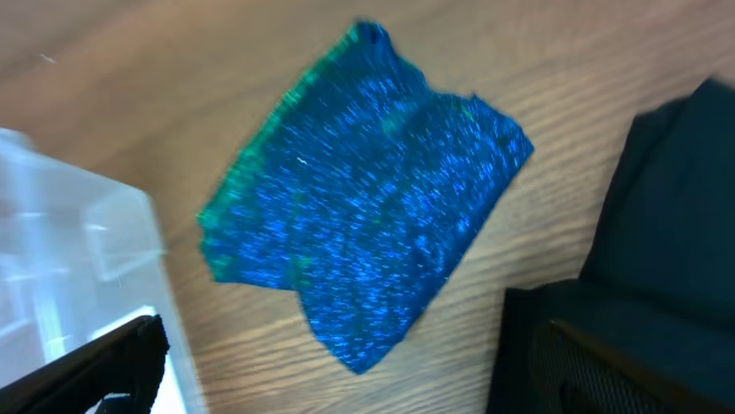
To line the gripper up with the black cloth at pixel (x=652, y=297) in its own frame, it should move 207 millimetres to the right and 105 millimetres down.
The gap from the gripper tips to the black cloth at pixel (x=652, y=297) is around 273 millimetres.
